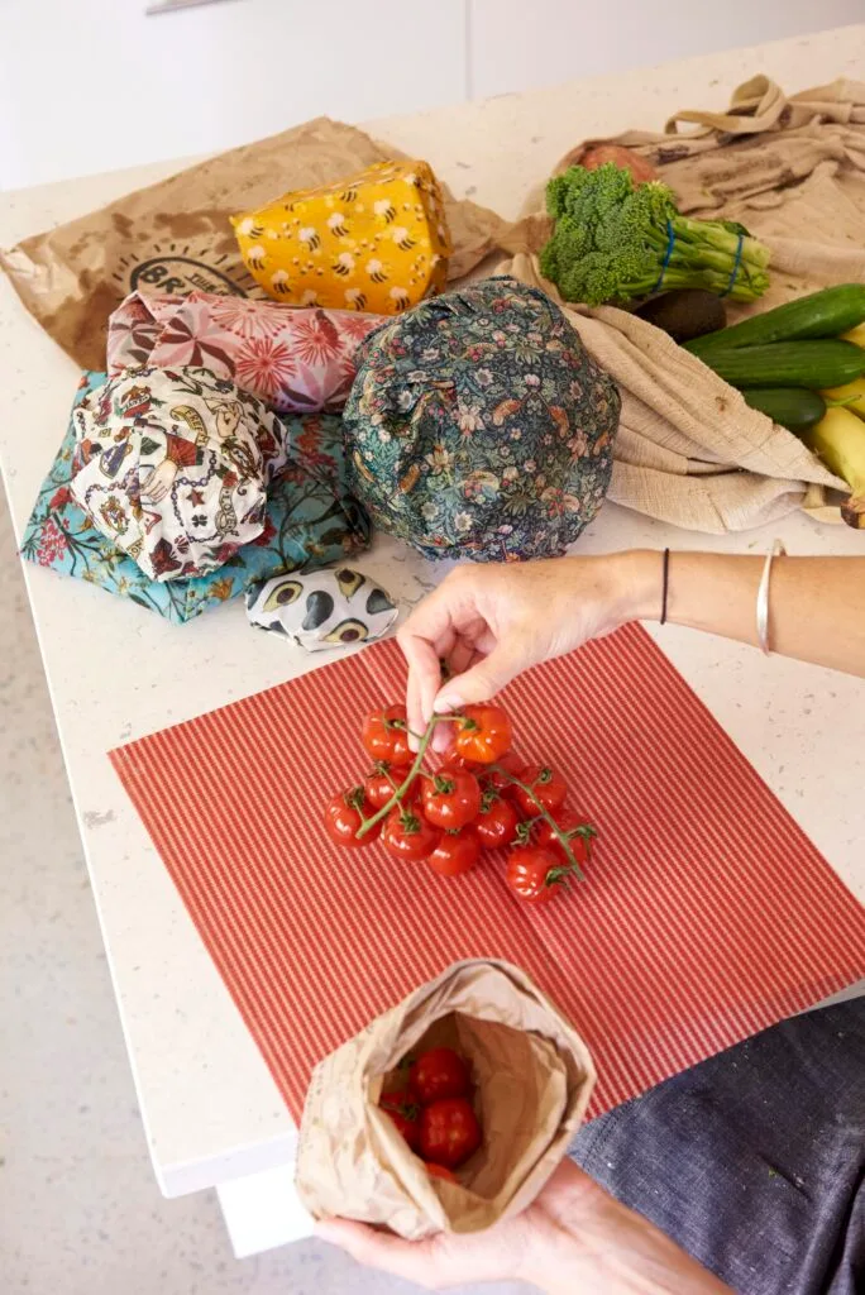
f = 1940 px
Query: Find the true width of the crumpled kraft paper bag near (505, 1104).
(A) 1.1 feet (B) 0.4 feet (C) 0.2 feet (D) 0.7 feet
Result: (B)
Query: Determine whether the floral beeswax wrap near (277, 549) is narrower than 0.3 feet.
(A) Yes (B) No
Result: (B)
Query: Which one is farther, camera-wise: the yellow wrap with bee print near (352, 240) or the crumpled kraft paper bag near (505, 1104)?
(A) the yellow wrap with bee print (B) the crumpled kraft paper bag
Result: (A)
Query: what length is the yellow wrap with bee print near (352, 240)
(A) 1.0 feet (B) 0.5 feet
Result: (B)
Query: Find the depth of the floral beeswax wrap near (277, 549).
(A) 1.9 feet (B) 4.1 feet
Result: (B)
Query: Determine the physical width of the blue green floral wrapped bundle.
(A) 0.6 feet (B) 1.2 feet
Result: (A)
